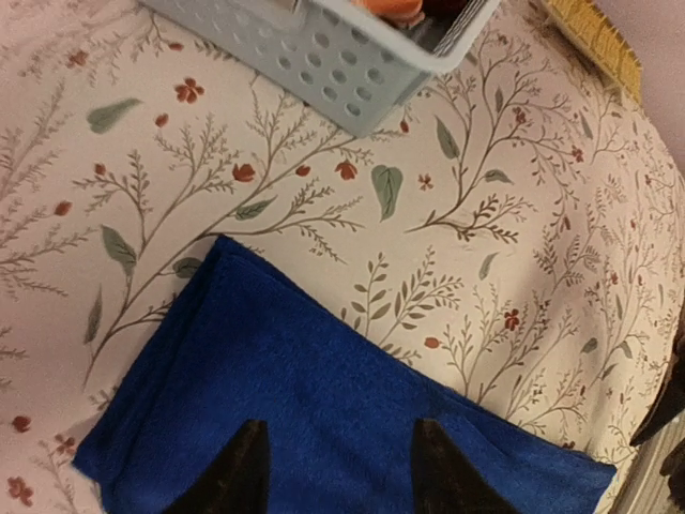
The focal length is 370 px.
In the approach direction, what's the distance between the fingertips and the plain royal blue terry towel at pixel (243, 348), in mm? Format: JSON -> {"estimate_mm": 59}
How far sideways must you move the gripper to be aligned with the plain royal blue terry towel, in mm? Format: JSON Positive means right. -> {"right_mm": -43}
